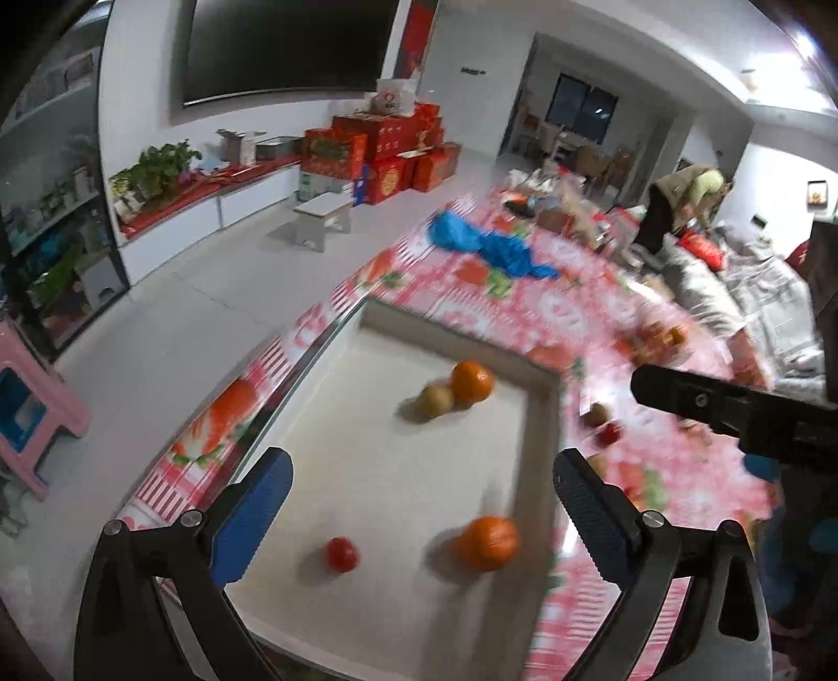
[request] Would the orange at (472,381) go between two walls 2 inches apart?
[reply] yep
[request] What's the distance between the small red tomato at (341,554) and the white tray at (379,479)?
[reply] approx. 68 millimetres
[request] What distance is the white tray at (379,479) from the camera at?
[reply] approx. 222 millimetres
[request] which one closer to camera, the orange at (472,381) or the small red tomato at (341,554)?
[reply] the small red tomato
